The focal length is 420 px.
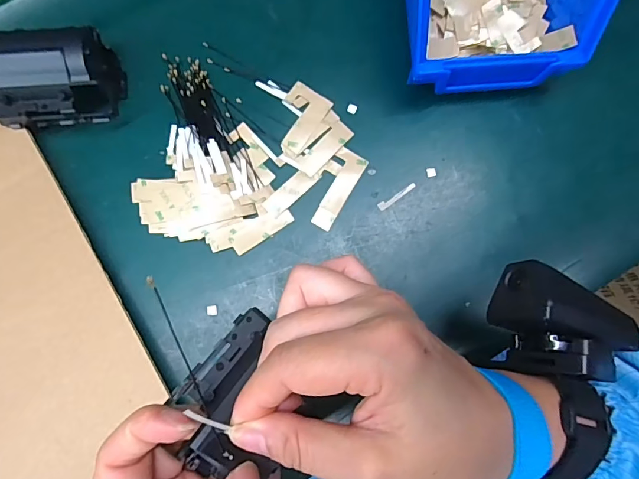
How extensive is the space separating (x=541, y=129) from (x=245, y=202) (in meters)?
0.21

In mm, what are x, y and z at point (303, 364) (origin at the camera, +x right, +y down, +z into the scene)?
(-5, 43, 142)

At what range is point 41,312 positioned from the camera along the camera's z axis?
0.846 ft

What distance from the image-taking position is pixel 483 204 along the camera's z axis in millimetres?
279

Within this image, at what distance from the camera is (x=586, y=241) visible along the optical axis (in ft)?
0.89

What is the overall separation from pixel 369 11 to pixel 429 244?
0.16 m

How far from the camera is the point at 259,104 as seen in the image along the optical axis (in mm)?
287

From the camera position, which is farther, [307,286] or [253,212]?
[253,212]

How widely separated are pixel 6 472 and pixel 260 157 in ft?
0.79

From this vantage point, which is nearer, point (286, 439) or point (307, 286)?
point (286, 439)

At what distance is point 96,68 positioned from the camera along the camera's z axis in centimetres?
25.9

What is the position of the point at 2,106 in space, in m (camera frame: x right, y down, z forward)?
(-0.190, -0.079, 0.263)

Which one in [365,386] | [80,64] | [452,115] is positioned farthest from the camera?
[452,115]

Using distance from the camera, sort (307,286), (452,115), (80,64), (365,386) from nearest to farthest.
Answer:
(365,386) → (307,286) → (80,64) → (452,115)

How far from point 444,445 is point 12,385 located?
25.2cm

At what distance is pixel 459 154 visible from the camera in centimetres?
28.2

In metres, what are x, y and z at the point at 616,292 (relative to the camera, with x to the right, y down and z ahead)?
(0.446, 0.080, 0.616)

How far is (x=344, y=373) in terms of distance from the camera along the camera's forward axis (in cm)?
13.7

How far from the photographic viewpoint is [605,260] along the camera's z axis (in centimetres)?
26.4

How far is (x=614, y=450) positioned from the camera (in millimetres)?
178

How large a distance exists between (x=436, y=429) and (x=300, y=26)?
0.877 feet

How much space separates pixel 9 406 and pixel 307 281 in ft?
0.68

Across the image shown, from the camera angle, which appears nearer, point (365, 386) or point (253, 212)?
point (365, 386)
